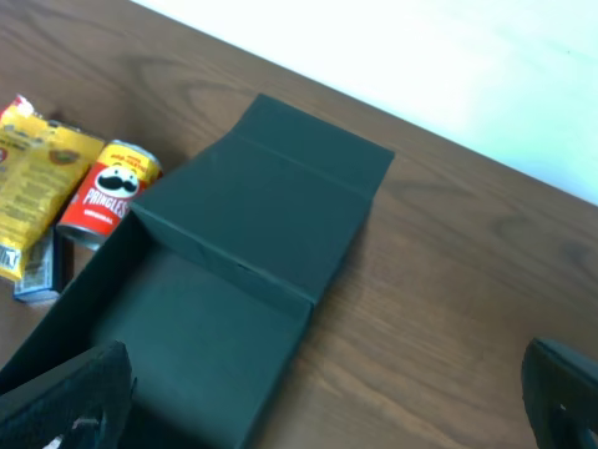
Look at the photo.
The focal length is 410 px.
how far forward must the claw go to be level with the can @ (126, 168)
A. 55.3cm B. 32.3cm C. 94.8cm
B
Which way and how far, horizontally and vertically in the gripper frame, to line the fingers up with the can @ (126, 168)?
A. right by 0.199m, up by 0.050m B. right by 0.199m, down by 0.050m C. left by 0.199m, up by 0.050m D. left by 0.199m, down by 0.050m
D
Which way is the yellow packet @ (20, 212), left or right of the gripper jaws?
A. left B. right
A
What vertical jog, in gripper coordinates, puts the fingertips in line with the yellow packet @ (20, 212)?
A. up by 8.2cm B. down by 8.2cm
B
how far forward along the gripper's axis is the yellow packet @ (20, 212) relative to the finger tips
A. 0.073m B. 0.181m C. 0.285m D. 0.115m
C
